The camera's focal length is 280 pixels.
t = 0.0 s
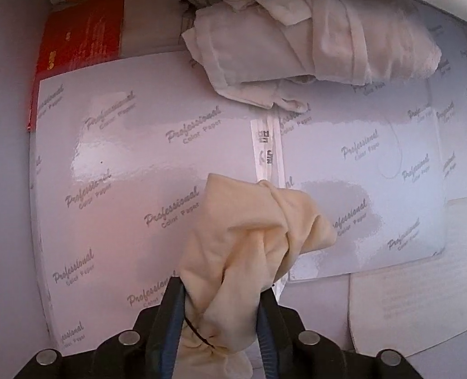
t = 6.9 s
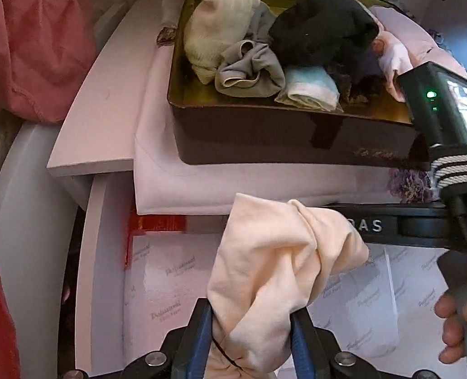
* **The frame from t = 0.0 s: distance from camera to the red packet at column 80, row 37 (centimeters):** 16
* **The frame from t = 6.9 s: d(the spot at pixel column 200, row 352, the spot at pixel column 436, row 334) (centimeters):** 34
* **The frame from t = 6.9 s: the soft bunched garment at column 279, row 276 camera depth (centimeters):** 10
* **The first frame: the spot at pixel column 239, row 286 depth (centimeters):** 10
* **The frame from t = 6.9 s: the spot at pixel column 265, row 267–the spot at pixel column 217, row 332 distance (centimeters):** 3
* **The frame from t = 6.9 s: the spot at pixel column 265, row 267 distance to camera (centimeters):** 11
